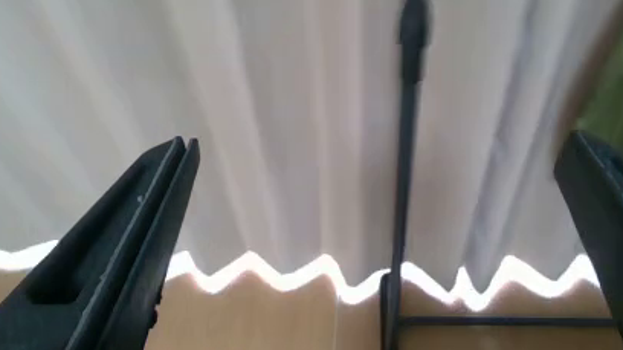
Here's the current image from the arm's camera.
> Please compute the straight-line distance between pixel (x=324, y=11) and pixel (x=306, y=278). (Unit: centimeters)
approximately 74.1 cm
> Estimate depth: pixel (x=324, y=11). (Unit: centimeters)
approximately 70.4 cm
> Estimate, in the real 3D scene, the distance from pixel (x=497, y=239) to pixel (x=86, y=190). (Unit: centimeters)
approximately 86.2 cm
